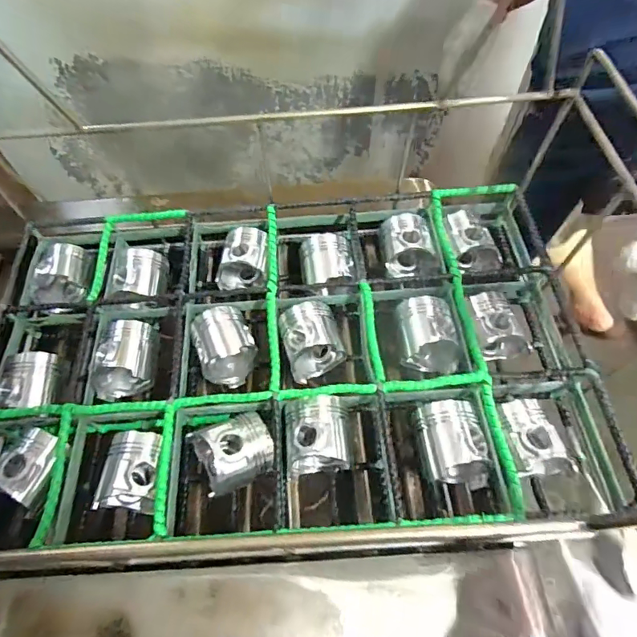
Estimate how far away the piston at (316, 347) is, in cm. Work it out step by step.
Edges: (296, 303), (322, 377)
Real size ≈ 11.2 cm
Size in the image = √((322 − 296)² + (377 − 303)²) = 78 px
Focal length ≈ 450 px
Depth = focal length × real size / size in the image = 450 × 11.2 / 78 = 64.6 cm
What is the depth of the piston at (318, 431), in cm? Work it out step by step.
Edges: (317, 396), (317, 473)
Real size ≈ 10.0 cm
Size in the image = 473 − 396 = 77 px
Depth = focal length × real size / size in the image = 450 × 10.0 / 77 = 58.4 cm
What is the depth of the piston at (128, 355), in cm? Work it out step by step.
Edges: (122, 319), (122, 399)
Real size ≈ 11.5 cm
Size in the image = 399 − 319 = 80 px
Depth = focal length × real size / size in the image = 450 × 11.5 / 80 = 64.7 cm
